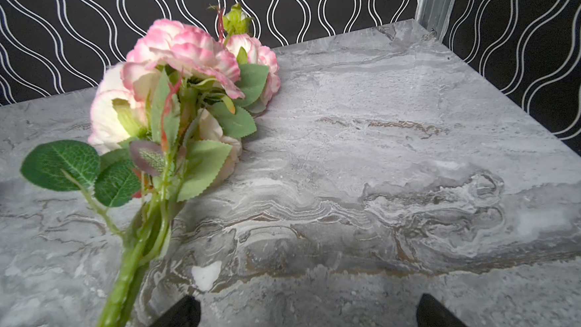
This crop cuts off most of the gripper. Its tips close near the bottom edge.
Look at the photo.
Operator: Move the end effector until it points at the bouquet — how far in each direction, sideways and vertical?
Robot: 3.4 inches to the left and 2.7 inches up should do it.
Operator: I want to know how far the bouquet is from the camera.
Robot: Estimated at 5.6 inches.
